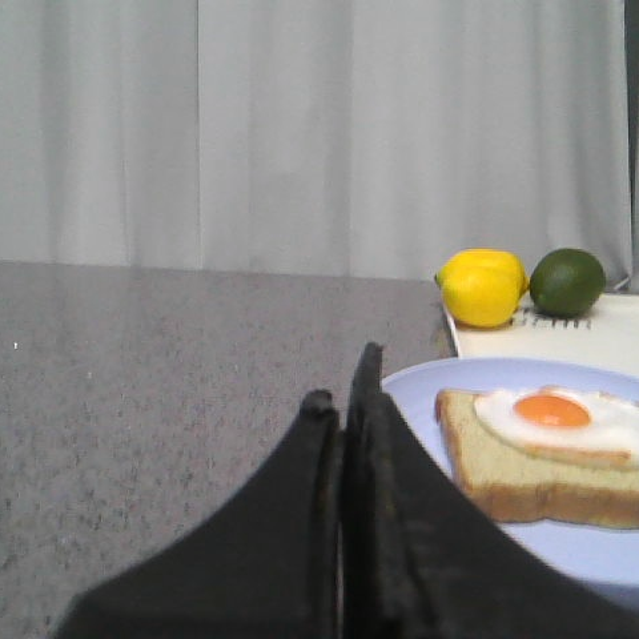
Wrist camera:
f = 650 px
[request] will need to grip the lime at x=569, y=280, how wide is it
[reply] 7.0 centimeters wide.
